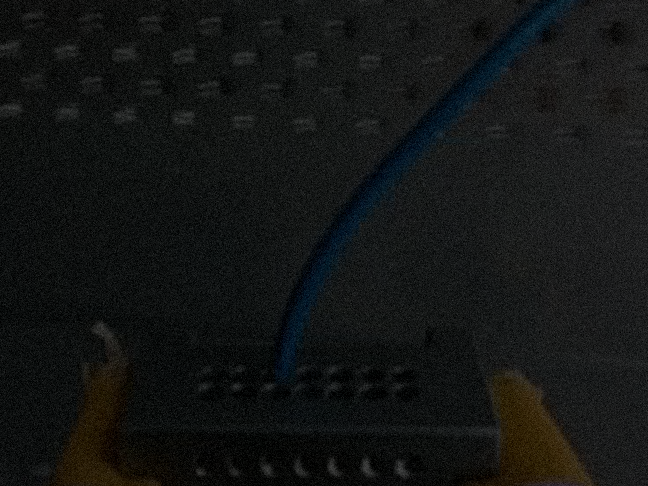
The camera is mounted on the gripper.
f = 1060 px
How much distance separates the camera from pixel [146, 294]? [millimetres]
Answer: 348mm
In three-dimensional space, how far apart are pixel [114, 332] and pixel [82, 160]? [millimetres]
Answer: 58mm
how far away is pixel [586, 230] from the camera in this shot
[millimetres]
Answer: 324mm
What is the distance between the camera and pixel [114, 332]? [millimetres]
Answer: 350mm
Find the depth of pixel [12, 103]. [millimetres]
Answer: 349mm
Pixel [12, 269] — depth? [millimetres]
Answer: 354mm
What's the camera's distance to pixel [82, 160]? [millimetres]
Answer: 347mm
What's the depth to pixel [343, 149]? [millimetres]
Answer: 333mm
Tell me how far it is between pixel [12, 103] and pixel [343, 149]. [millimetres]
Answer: 112mm
